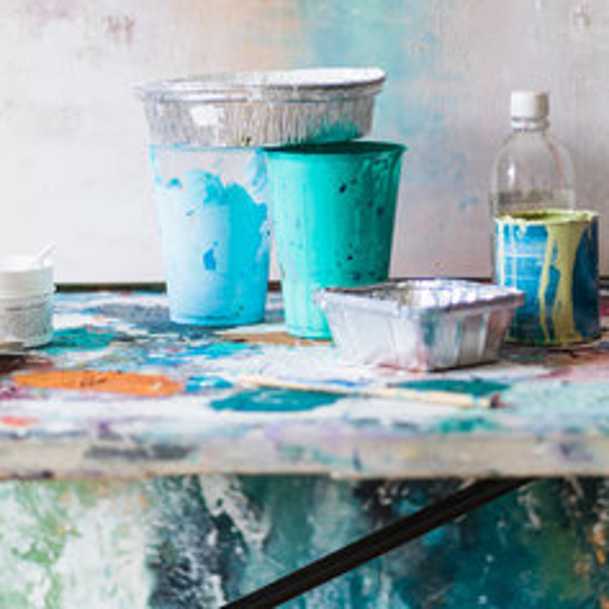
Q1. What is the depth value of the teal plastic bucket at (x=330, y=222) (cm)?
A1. Its depth is about 170.0 centimetres.

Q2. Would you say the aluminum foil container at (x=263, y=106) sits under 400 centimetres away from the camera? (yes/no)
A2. Yes.

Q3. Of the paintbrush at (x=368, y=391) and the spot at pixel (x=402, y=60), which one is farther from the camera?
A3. The spot at pixel (x=402, y=60) sits farther back.

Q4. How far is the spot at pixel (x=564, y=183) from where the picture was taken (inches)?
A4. Maybe 75.2 inches.

